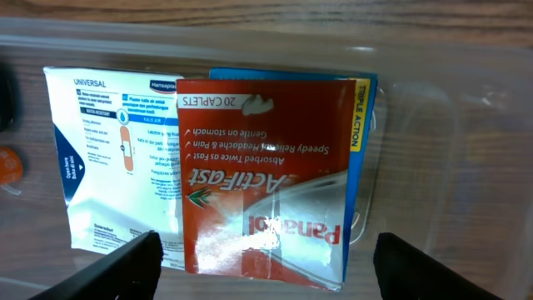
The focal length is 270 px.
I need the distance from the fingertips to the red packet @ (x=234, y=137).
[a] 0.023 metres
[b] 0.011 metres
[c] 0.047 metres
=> [c] 0.047 metres
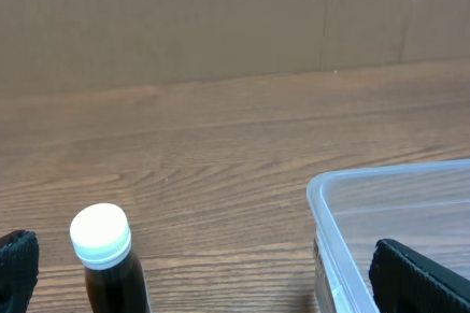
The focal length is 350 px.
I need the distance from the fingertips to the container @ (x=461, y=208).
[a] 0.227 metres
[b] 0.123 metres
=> [a] 0.227 metres
